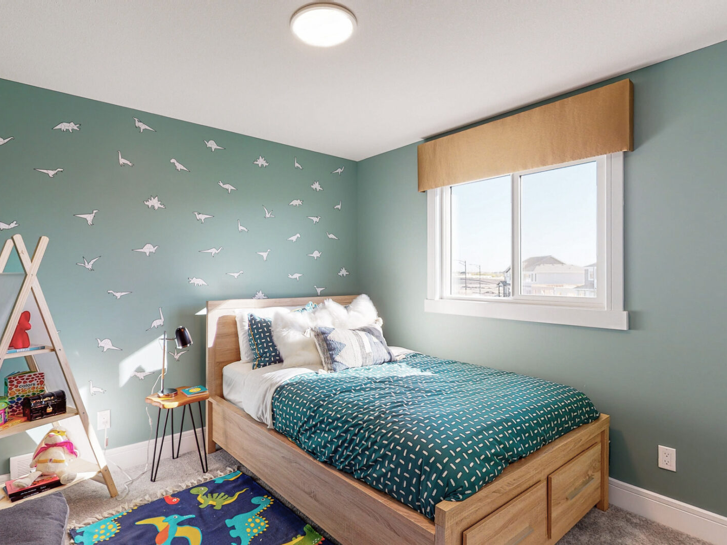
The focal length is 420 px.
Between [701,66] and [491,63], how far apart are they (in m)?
1.00

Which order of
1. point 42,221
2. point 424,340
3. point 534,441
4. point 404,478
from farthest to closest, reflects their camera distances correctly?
1. point 424,340
2. point 42,221
3. point 534,441
4. point 404,478

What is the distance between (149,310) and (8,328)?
0.95m

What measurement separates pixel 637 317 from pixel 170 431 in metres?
3.02

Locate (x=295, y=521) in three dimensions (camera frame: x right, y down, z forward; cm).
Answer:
(-35, 127, 211)

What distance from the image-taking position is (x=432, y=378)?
2.57 metres

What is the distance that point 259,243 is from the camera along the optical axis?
3386mm

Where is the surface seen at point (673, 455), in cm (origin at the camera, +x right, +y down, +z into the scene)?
(158, 95, 236)

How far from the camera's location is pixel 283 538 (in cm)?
198

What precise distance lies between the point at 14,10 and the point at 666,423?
368cm

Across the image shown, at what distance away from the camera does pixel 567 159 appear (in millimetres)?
2633

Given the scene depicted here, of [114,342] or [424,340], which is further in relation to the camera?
[424,340]

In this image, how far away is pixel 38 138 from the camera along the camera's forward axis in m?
2.31

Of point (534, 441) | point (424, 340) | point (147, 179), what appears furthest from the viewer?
point (424, 340)

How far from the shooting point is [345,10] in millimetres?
1759

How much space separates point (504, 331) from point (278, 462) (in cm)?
173

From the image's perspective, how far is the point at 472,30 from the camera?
1.98m

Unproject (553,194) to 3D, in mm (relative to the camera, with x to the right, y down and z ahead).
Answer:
(1201, -501, 2850)

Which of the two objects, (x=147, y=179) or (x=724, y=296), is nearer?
(x=724, y=296)

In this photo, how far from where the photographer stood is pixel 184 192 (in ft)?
9.60

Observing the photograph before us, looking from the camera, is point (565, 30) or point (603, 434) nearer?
point (565, 30)

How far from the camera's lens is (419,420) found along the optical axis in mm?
1773

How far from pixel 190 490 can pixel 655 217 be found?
2991 mm
